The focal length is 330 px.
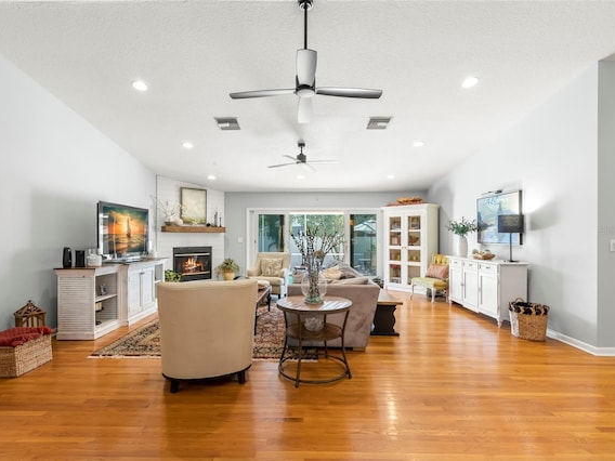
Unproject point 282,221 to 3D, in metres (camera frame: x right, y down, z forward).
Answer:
(-0.70, -0.24, 8.69)

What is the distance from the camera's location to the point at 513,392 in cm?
257

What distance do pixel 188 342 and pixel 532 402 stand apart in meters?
2.52

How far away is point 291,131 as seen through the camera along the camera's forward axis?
4526 mm

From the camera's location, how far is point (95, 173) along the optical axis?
4.57 m

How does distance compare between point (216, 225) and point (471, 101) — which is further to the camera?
point (216, 225)

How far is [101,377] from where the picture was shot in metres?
2.71

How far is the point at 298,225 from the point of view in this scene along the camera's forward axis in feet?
28.6

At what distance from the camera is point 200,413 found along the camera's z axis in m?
2.17

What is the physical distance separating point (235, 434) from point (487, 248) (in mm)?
4850

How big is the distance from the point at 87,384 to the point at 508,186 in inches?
215

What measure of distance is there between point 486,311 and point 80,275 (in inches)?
205

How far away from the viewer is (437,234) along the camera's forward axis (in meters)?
7.44

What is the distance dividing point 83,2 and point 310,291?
2769 millimetres

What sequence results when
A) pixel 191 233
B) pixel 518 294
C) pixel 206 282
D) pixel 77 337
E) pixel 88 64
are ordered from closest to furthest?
pixel 206 282 → pixel 88 64 → pixel 77 337 → pixel 518 294 → pixel 191 233

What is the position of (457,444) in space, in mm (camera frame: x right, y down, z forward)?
(851, 1222, 1922)

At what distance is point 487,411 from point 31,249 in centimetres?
453

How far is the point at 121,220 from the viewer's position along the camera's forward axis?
15.2ft

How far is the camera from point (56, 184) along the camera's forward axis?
3835 millimetres

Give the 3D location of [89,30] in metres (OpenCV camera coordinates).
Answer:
(-1.73, -1.58, 2.51)

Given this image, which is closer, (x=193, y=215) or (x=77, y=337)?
(x=77, y=337)

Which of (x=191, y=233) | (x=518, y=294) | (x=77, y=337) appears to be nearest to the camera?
(x=77, y=337)

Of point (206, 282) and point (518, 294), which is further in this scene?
point (518, 294)
